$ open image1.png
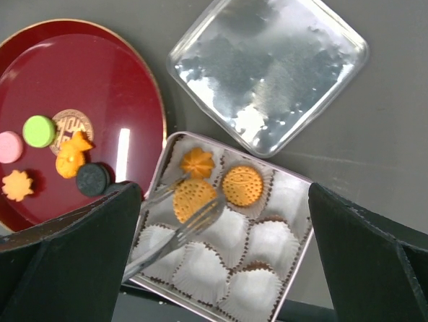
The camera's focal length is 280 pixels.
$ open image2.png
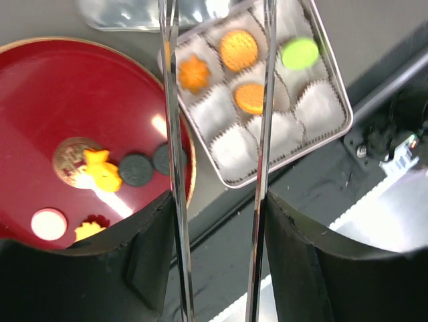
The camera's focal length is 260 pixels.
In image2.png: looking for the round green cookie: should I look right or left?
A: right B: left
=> A
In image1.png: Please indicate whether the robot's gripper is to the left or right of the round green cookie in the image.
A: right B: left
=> A
